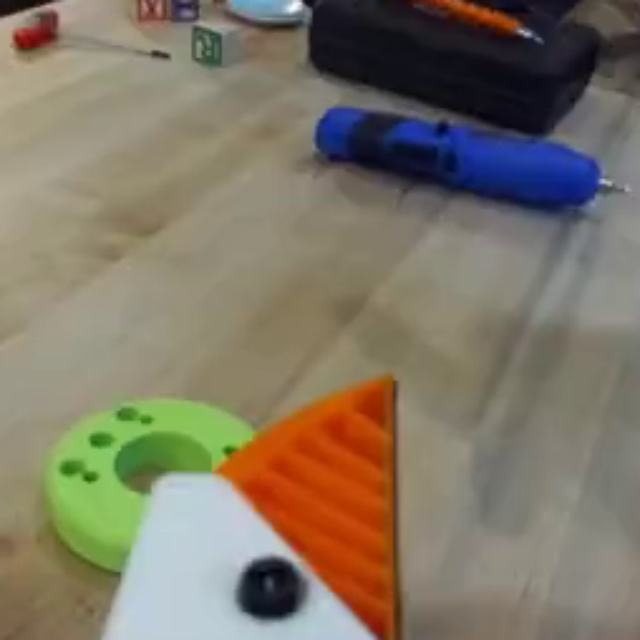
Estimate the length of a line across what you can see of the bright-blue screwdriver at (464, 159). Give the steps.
Real size ≈ 4.7 cm
Opposite edges: (459, 190), (471, 126)
Size in the image = sqrt((471 - 459)^2 + (190 - 126)^2) = 65 px
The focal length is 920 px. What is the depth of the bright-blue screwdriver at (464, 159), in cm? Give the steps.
Depth = focal length * real size / size in the image = 920 * 4.7 / 65 = 66.5 cm
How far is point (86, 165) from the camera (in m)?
0.617
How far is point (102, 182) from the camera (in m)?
0.601
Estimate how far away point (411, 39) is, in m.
0.784
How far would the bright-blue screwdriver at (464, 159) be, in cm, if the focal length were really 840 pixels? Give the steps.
Depth = focal length * real size / size in the image = 840 * 4.7 / 65 = 60.7 cm
